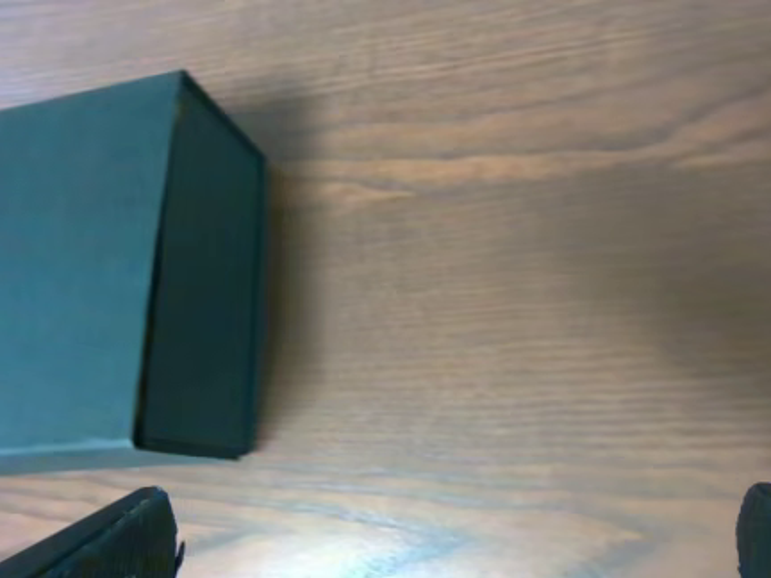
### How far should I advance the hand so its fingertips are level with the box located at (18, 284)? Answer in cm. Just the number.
16.7

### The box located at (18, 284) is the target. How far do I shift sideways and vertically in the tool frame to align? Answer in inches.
7.6 left, then 0.9 down

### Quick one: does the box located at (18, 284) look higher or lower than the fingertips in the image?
higher

